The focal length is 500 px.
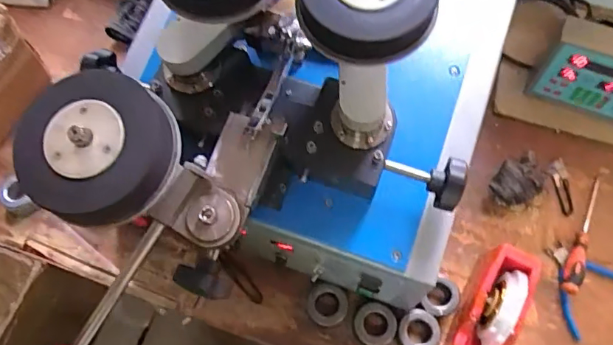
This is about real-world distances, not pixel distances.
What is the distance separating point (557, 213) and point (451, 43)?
13.92 inches

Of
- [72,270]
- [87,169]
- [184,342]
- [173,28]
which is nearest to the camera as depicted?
[87,169]

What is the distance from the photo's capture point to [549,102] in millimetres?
907

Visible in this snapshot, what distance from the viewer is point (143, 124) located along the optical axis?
437 mm

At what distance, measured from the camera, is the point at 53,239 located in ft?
2.638

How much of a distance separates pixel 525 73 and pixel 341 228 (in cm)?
56.1

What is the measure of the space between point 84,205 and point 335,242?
302mm

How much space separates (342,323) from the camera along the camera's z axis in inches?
29.74

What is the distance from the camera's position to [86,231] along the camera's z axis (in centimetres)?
79.7

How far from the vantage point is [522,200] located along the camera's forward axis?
0.833m

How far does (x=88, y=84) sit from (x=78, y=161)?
7.2 centimetres

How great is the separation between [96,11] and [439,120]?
0.693m

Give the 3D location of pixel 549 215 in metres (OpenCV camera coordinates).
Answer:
(0.400, 0.071, 0.828)

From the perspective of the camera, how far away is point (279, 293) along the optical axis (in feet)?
2.512

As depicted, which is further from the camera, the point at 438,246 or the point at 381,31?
the point at 438,246

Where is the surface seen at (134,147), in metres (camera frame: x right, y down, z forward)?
(-0.149, -0.022, 0.437)

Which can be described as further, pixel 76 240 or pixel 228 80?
pixel 76 240

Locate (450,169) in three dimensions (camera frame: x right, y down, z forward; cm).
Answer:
(16.3, -0.3, 56.9)

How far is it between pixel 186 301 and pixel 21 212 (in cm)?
30.6

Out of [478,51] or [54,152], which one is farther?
[478,51]

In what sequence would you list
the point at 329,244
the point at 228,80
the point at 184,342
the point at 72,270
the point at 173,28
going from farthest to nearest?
1. the point at 184,342
2. the point at 72,270
3. the point at 228,80
4. the point at 329,244
5. the point at 173,28

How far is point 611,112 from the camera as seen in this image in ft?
2.833

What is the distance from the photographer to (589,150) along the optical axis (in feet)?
2.879
